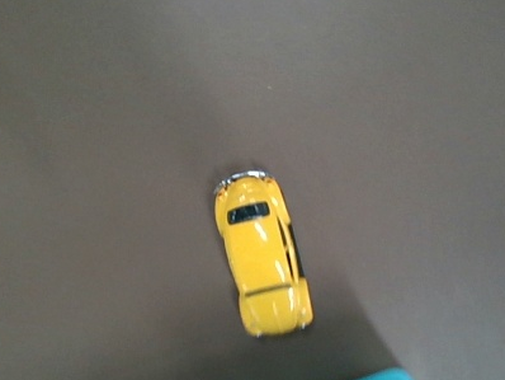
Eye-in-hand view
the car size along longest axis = 0.11 m
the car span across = 0.05 m
